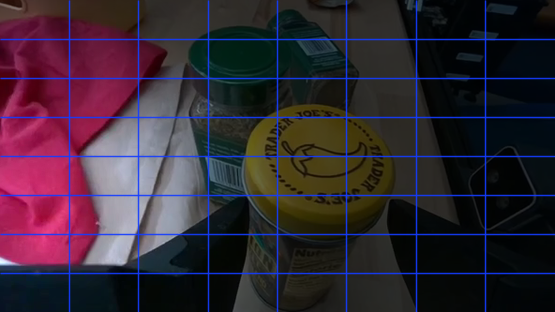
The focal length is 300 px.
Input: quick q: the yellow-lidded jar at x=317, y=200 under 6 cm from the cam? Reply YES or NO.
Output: NO
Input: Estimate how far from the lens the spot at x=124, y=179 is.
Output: 20.9 cm
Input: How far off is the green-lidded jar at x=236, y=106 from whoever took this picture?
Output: 12.9 cm
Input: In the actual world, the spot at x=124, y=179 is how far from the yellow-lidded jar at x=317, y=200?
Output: 17.0 cm
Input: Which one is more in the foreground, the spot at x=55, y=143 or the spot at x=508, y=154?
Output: the spot at x=508, y=154
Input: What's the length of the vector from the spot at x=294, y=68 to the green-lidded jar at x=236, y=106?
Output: 14.6 cm
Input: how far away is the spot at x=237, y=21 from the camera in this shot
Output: 36.7 cm
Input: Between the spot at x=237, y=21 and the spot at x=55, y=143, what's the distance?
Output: 24.5 cm
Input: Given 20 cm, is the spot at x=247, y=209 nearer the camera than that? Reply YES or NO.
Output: YES
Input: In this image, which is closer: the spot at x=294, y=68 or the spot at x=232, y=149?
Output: the spot at x=232, y=149
